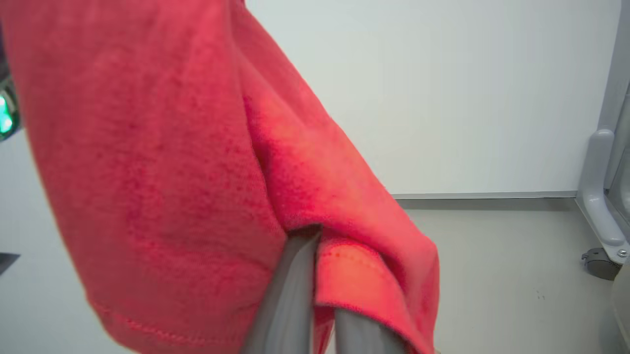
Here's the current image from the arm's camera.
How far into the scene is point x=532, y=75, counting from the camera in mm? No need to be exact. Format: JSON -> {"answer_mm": 467}
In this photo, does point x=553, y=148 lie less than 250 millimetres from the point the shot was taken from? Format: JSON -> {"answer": false}
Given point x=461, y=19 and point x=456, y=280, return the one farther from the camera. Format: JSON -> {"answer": "point x=456, y=280"}
